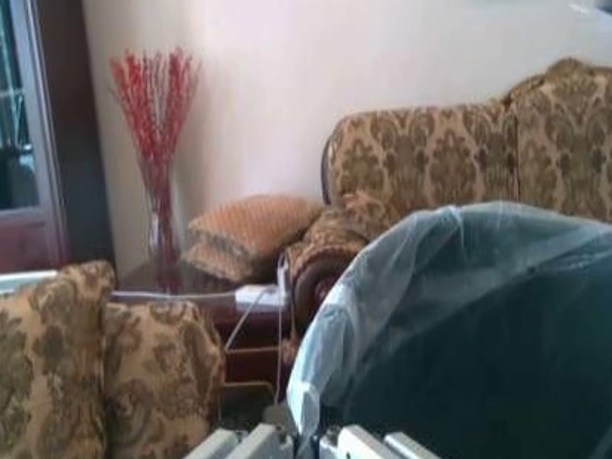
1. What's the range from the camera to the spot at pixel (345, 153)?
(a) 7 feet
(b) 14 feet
a
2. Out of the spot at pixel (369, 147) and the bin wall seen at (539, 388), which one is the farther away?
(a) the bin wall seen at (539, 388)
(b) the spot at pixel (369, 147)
b
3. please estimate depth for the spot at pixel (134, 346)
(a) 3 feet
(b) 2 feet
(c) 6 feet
a
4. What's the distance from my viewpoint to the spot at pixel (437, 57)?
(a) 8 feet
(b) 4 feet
a
